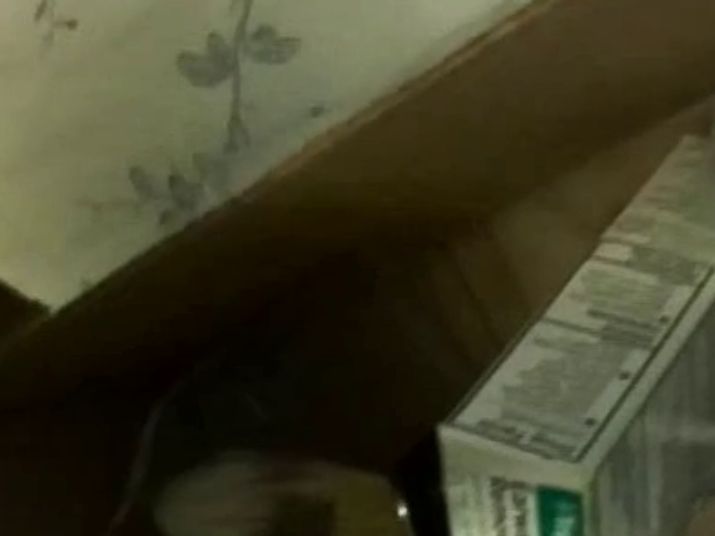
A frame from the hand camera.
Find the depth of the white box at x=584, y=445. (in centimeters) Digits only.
19.2
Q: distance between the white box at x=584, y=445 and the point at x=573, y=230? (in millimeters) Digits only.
115
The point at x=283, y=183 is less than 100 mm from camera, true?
No
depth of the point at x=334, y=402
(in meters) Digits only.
0.327
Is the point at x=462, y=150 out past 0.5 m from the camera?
No
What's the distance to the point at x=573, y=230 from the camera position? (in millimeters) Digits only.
300
